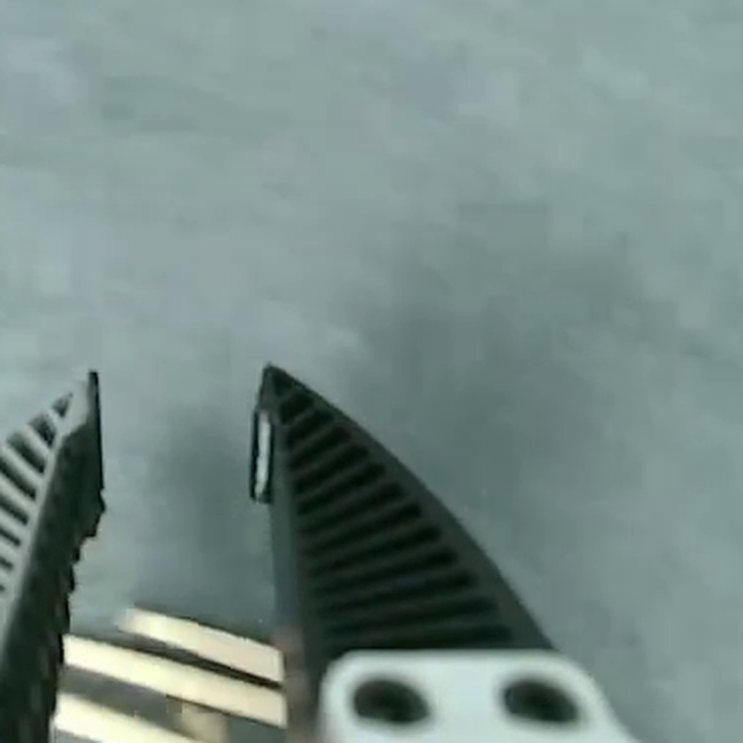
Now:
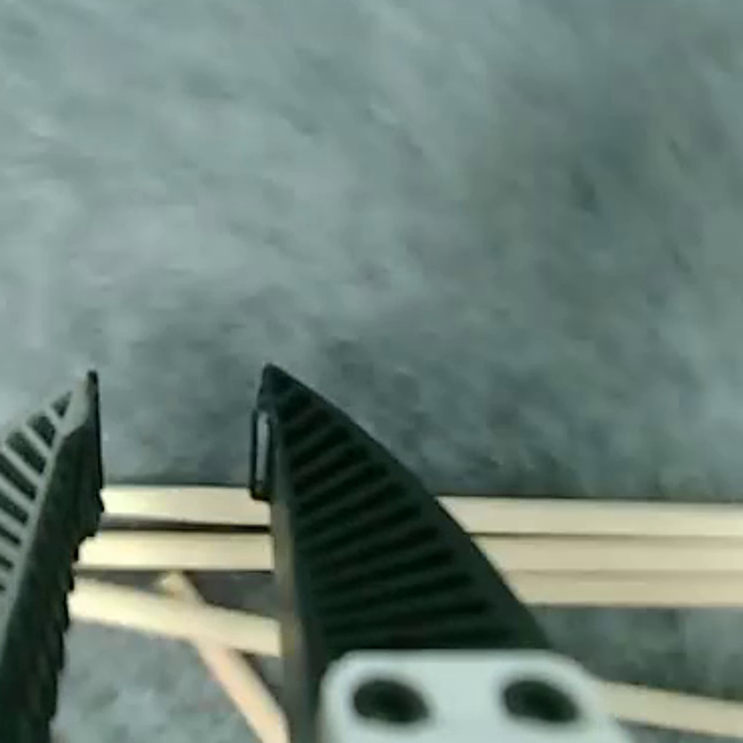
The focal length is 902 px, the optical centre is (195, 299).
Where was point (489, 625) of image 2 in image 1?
on the gripper
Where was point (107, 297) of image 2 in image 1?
[201, 448]
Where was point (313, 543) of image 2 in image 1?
on the gripper
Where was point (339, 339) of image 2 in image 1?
hidden
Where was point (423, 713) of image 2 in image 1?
on the gripper
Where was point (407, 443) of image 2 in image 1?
hidden
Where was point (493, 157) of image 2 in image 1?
[537, 418]
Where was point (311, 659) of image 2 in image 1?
on the gripper
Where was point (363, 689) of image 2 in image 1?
on the gripper
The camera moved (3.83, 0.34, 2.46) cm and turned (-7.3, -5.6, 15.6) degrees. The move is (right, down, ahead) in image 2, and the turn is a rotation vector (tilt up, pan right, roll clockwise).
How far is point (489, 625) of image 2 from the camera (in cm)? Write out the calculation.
Match in image 1: it moves with the camera, so can't triangulate
Depth ≈ 8.4 cm
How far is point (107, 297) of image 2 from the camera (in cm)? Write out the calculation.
Match in image 1: (201, 448)
Lens distortion: small
Without the rotation = (201, 448) rotated by (7.3, 5.6, -15.6) degrees = (312, 315)
Shift in x = 312 − 107 = 205 px
Pixels from centre = 312 − 195 = 117 px
Depth = (focal length × move right − pixels from centre × move ahead) / shift = (902 × 3.83 − 117 × 2.46) / 205 = (3454.66 − 287.82) / 205 = 3166.84 / 205 = 15.4 cm
